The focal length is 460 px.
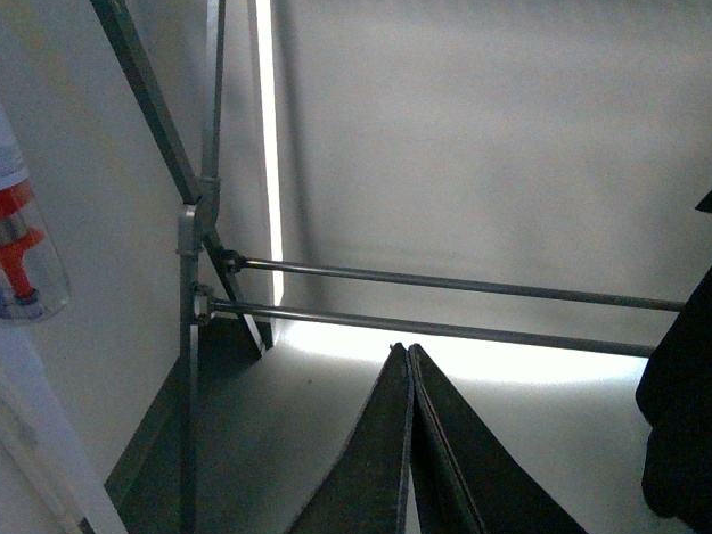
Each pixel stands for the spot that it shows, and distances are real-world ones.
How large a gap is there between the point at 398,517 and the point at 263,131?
1.256 metres

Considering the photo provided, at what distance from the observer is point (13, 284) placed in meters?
0.486

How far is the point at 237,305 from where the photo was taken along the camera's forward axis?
0.985 metres

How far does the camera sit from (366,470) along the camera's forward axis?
6.3 cm

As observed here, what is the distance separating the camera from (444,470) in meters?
0.068

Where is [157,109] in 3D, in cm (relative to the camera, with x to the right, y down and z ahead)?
(-31.5, -25.0, 72.3)

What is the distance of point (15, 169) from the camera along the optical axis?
450 millimetres

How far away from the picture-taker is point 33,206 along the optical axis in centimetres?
48.3

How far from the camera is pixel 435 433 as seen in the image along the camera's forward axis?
7.3 centimetres

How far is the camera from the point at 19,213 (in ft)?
1.522

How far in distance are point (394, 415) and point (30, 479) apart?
3.263ft

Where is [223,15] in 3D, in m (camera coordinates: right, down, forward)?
(-0.242, -0.462, 0.835)

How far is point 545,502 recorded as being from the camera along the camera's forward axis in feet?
0.196

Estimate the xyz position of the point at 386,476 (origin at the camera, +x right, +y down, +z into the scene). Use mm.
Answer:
(4, 29, 63)
